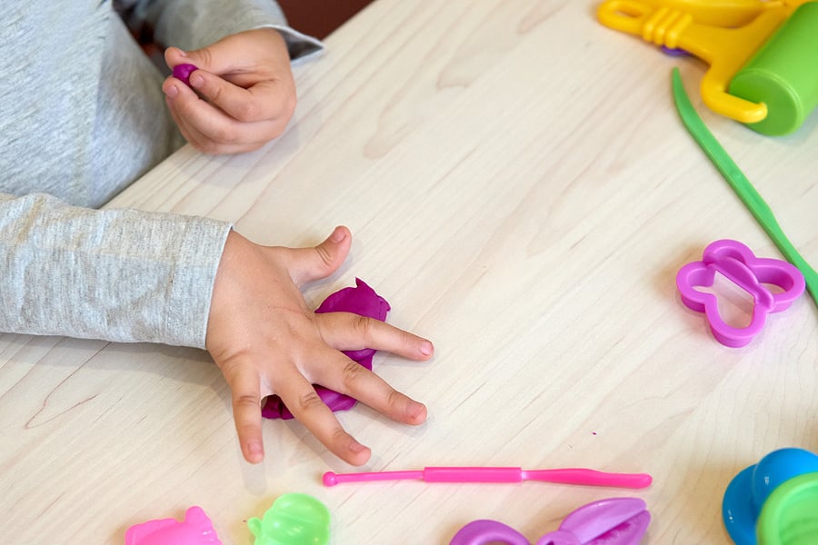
Estimate the distance between the camera and the pink plastic toy at <500, 475>. Give it in cm. Return JSON.
=> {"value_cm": 54.0}
Is the pink cookie cutter at <744, 279> more than 3 centimeters wide, edge to edge? Return JSON.
=> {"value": true}
So how long's the pink plastic toy at <500, 475> in cm? Return JSON.
=> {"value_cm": 13.8}
Tell me the distance between the camera and the pink cookie cutter at <744, 279>. Give it in cm. Return JSON.
=> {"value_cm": 59.5}
Any idea how far the pink cookie cutter at <744, 279> is from the pink plastic toy at <500, 475> in cm? Return JSON.
=> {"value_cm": 15.4}
